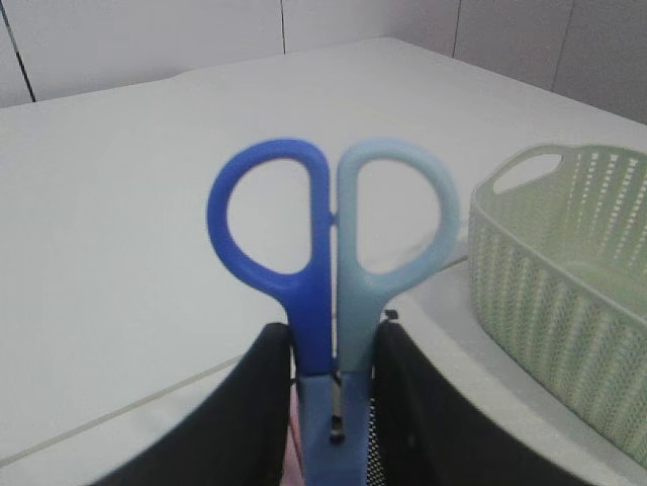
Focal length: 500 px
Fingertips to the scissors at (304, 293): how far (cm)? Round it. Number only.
2
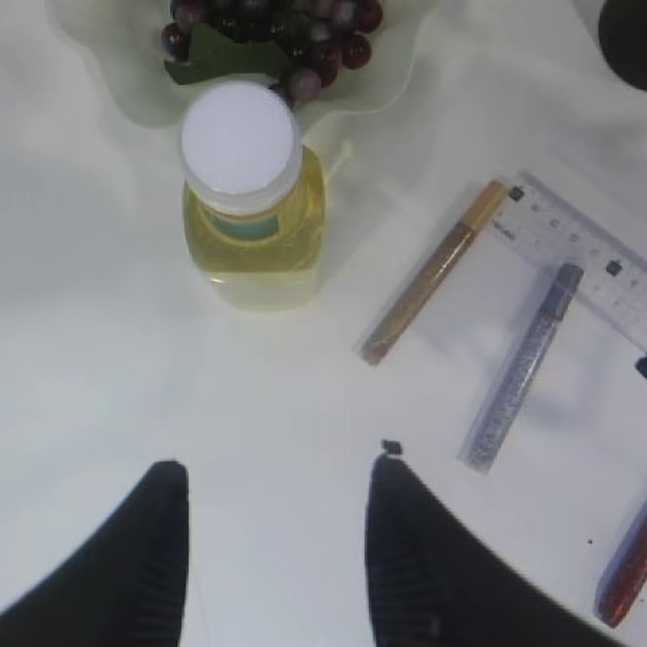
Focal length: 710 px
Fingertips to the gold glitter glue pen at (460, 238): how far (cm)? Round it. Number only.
33
